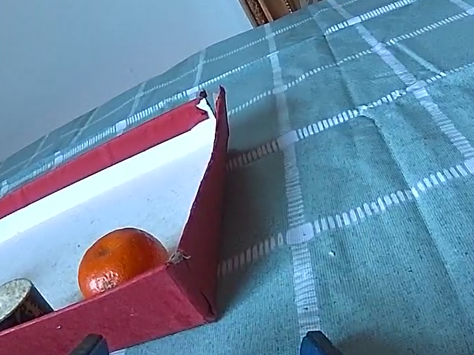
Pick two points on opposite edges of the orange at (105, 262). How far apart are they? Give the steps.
True span ≈ 4.3 cm
Edges: (77, 275), (159, 239)
Apparent span = √((159 - 77)² + (275 - 239)²) = 90 px
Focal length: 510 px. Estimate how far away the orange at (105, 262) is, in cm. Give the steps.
Distance = focal length · true span / apparent span = 510 · 4.3 / 90 = 24.4 cm
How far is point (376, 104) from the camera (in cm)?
29.9
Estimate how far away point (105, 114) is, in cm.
66.8
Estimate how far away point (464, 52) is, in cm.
30.2
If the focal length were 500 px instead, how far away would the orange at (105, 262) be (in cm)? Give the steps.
Distance = focal length · true span / apparent span = 500 · 4.3 / 90 = 23.9 cm
